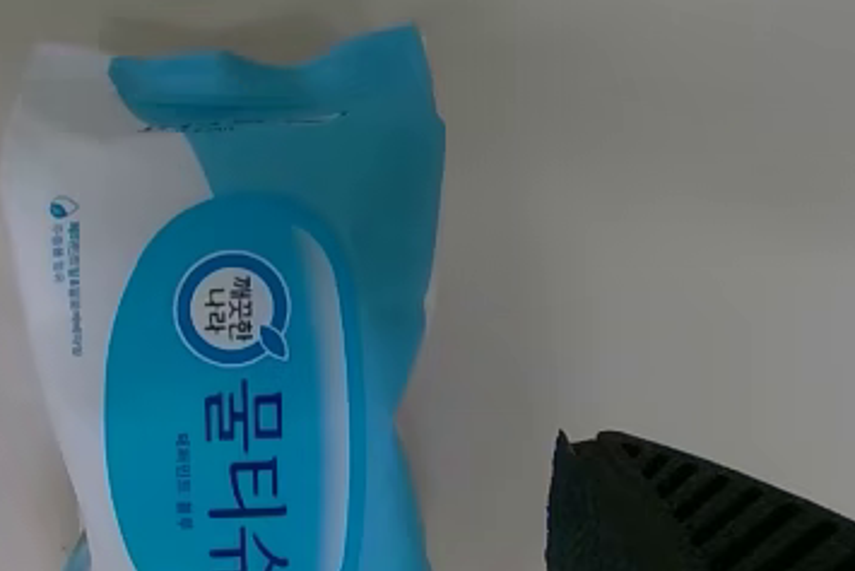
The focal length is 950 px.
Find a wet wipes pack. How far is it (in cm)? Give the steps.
Location: (220, 210)
Opposite edges: (47, 402), (401, 397)
Apparent size = sqrt((401 - 47)**2 + (402 - 397)**2) = 354 px
Physical size ~ 6.4 cm
Distance from the camera = focal length * physical size / apparent size = 950 * 6.4 / 354 = 17.2 cm
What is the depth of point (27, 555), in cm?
23.1
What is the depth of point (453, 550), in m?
0.235
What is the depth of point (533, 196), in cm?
22.4
